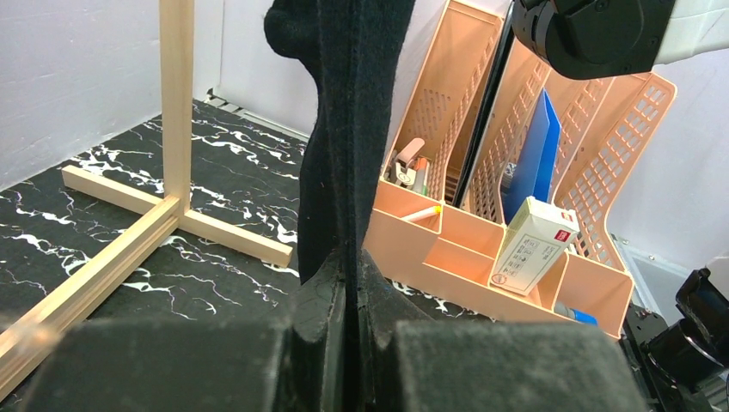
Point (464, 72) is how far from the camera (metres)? 0.601 metres.
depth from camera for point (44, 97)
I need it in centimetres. 40.5 centimetres.
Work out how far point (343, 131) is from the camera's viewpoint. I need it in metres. 0.084 metres.
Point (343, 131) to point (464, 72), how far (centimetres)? 58.3 centimetres.
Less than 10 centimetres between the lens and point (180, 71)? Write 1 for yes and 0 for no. 0
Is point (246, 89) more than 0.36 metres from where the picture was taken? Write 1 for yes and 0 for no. 1
